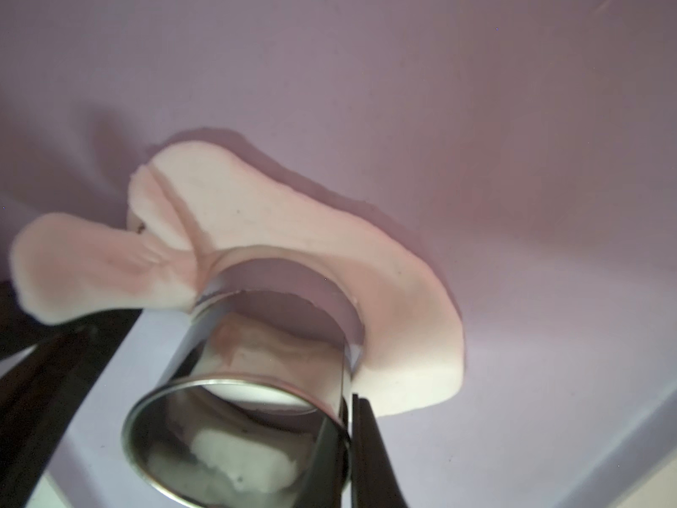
Please give distance of the small steel cup at x=258, y=365 from the dough at x=266, y=211. Roughly is fine. about 42 millimetres
How much farther into the scene does the spot at pixel x=447, y=435 lie than the dough at x=266, y=211? Roughly is fine. about 47 millimetres
What is the Euclidean distance between the spot at pixel x=439, y=432 and the spot at pixel x=637, y=358? Roughly is fine. about 84 millimetres
Estimate the distance from the camera to the small steel cup at x=258, y=365. Roughly is fine. about 81 millimetres
Which one is closer up, the spot at pixel x=422, y=479 or the spot at pixel x=439, y=432? the spot at pixel x=439, y=432
Measure the spot at pixel x=190, y=77 to the spot at pixel x=447, y=435, straight line. Roughly is fine. about 164 millimetres
What depth would a depth sensor at the camera report for the spot at pixel x=636, y=83? Roughly is fine. about 66 millimetres
